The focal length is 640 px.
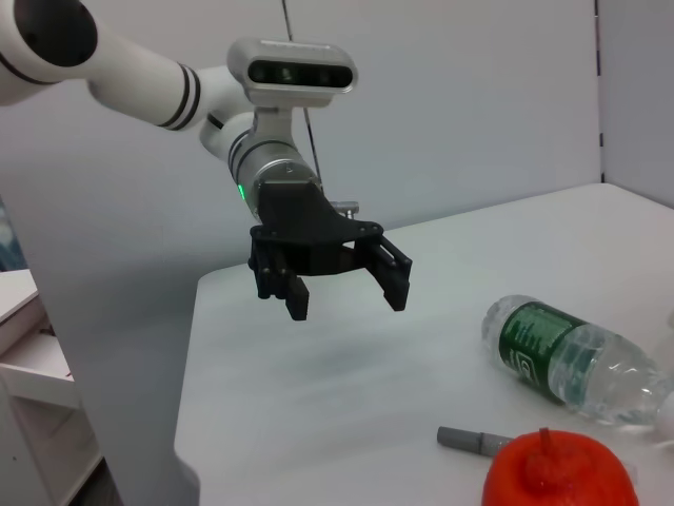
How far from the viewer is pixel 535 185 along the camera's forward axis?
931mm

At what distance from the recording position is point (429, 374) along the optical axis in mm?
551

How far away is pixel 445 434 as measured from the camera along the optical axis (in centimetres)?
45.9

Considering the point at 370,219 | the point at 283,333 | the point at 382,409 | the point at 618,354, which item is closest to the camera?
the point at 618,354

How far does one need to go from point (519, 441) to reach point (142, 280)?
642 millimetres

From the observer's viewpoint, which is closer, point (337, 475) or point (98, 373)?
point (337, 475)

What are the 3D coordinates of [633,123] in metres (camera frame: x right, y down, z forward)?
(0.376, -0.170, 0.838)

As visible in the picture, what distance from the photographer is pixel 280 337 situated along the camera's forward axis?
66.3 cm

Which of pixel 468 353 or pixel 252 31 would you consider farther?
pixel 252 31

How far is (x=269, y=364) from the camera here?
61.6cm

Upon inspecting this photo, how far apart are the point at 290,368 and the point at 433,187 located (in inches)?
16.27

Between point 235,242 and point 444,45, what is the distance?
1.272ft

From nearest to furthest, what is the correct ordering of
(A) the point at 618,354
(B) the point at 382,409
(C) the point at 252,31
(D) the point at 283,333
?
1. (A) the point at 618,354
2. (B) the point at 382,409
3. (D) the point at 283,333
4. (C) the point at 252,31

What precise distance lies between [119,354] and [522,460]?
2.295 ft

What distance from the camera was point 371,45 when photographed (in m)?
0.834

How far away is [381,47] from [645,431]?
1.904 ft

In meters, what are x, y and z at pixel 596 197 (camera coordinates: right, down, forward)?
(0.346, -0.078, 0.882)

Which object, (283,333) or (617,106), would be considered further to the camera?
(617,106)

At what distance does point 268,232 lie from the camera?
0.444 meters

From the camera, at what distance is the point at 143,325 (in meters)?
0.906

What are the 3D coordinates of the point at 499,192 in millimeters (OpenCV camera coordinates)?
(226, -90, 928)

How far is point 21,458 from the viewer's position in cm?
138.0

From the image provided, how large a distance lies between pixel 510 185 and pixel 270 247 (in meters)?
0.574
